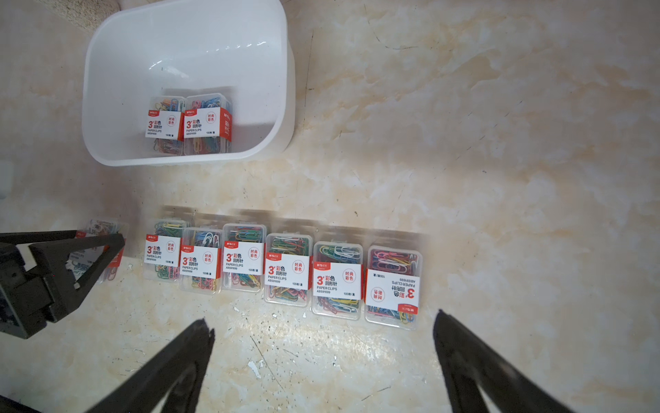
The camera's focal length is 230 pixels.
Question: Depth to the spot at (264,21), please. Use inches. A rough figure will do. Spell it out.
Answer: ten inches

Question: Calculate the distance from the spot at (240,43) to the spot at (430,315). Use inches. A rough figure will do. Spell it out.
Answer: fifteen inches

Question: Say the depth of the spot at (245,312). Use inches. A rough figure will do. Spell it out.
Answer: eleven inches

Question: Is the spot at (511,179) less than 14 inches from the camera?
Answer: yes

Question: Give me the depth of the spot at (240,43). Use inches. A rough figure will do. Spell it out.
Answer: twelve inches

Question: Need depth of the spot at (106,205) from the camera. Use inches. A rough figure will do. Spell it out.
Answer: thirteen inches

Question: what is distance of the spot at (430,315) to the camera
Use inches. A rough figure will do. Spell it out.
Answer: nine inches

